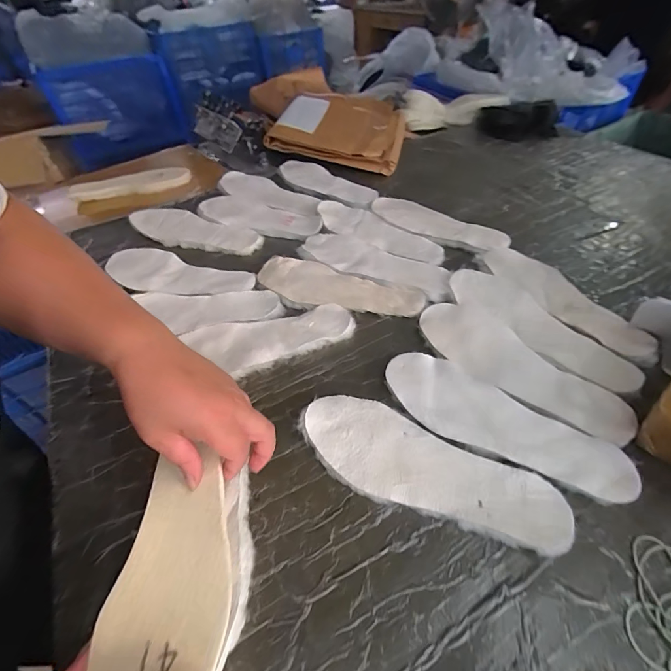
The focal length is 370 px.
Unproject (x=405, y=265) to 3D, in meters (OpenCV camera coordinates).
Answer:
(0.112, -0.109, 0.578)

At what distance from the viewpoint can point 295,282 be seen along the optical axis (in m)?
0.569

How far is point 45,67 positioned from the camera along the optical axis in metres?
2.105

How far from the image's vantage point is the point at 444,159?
877 millimetres

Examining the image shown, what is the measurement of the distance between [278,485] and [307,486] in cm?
2.8

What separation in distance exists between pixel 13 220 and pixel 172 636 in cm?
33.4

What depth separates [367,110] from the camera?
3.231ft

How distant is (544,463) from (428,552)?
139mm

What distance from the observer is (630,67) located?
3.733 ft

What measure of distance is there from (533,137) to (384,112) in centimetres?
38.5

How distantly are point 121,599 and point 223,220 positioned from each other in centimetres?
59.2

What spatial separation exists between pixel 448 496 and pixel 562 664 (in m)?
0.130

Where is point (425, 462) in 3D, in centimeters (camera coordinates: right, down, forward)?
(8.8, 12.3, 34.7)

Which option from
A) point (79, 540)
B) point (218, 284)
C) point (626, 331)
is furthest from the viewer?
point (218, 284)

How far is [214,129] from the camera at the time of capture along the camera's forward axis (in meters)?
0.931

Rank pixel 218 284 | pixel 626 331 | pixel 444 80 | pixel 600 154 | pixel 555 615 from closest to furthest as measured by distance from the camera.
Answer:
pixel 555 615 → pixel 626 331 → pixel 218 284 → pixel 600 154 → pixel 444 80

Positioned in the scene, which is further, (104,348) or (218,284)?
(218,284)

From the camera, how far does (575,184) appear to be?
74.1 centimetres

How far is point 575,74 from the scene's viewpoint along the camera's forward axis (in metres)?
1.023

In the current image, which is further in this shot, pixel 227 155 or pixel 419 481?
pixel 227 155

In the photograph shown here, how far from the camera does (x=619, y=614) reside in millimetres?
264

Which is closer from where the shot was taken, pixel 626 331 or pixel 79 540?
pixel 79 540

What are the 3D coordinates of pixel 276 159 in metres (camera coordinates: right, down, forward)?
(-0.131, -0.402, 0.865)
